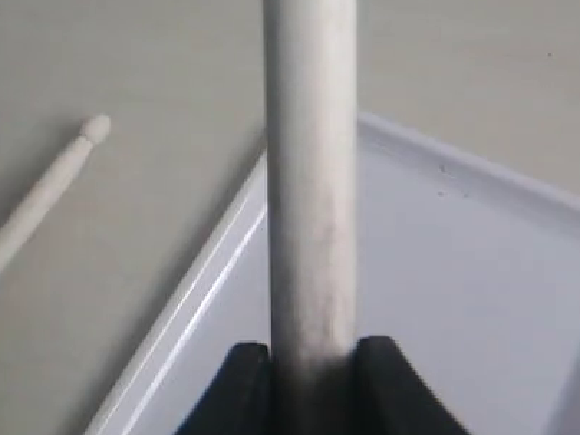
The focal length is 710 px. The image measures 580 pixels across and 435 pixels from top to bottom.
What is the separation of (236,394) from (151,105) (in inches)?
12.82

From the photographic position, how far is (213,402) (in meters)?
0.10

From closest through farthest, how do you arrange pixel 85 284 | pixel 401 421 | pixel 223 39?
pixel 401 421 → pixel 85 284 → pixel 223 39

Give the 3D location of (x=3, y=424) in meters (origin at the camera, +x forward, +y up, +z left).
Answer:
(0.340, -0.097, 0.134)

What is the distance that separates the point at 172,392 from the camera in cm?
33.4

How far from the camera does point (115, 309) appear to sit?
13.97 inches

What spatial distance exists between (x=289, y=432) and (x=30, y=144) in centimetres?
34.3

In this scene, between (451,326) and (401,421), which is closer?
(401,421)

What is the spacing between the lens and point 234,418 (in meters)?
0.09

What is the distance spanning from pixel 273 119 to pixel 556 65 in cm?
31.8

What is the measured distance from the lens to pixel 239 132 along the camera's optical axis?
0.39 meters

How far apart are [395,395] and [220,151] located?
0.980 ft

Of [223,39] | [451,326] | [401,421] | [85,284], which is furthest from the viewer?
[223,39]

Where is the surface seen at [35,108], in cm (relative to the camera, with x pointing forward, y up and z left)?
(41.5, 6.4, 14.8)

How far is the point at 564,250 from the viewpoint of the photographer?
0.33 m

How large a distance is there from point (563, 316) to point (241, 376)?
25.5cm

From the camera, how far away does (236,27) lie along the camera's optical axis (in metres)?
0.42

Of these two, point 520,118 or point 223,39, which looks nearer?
point 520,118

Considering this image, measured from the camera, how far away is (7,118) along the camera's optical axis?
41.5 centimetres

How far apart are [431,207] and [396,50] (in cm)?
9.8

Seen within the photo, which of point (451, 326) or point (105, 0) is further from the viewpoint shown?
point (105, 0)

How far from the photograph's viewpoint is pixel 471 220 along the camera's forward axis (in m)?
0.35

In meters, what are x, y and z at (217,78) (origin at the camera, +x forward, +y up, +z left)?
(0.404, 0.080, 0.042)
